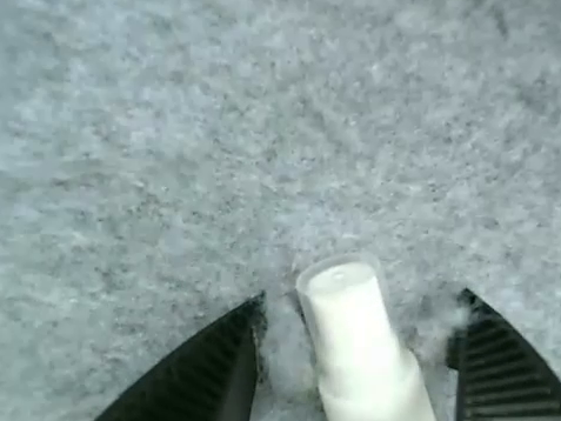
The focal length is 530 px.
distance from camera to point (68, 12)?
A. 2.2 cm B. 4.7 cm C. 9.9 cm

C

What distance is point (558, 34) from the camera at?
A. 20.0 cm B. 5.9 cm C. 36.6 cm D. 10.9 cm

D

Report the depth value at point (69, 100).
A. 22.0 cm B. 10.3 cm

B

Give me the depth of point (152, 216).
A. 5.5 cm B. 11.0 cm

B

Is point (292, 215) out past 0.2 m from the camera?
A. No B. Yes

A

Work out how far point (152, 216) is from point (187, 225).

0.7 cm.

